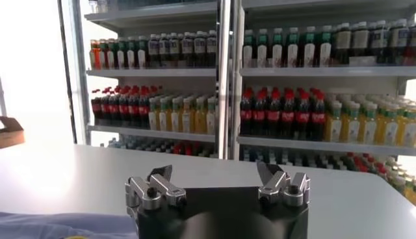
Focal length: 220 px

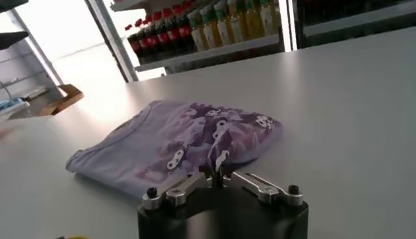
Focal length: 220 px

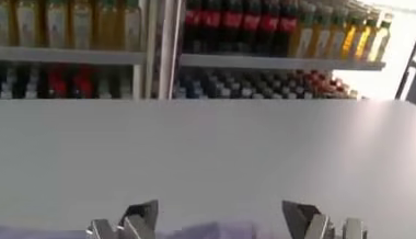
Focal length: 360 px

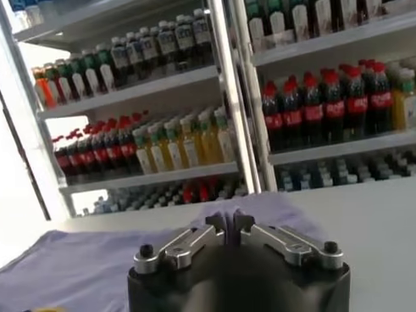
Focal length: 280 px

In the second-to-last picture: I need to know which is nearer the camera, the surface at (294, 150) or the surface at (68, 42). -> surface at (294, 150)
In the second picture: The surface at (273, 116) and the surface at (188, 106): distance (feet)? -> 0.4
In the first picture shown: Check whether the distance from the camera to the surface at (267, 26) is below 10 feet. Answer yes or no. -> Yes.
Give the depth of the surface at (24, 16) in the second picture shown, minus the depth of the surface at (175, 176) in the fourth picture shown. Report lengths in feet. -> 4.0
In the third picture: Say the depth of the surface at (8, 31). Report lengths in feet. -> 3.2
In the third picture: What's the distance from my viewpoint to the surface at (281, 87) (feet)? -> 4.8
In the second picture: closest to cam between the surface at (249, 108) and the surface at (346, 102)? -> surface at (346, 102)
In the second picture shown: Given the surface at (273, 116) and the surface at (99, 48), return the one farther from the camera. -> surface at (99, 48)
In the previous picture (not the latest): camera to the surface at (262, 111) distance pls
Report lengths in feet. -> 2.2
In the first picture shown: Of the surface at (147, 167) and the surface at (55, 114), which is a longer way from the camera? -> surface at (55, 114)
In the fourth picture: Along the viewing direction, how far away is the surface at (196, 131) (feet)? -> 3.7
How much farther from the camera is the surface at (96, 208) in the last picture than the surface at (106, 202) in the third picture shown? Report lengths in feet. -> 3.5
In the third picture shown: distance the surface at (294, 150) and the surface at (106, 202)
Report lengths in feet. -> 1.0
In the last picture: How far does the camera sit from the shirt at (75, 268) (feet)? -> 1.5
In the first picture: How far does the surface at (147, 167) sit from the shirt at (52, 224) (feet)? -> 0.9
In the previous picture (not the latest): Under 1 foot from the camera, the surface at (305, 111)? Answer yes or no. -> No.
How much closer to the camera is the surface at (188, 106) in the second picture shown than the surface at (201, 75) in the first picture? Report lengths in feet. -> 2.8
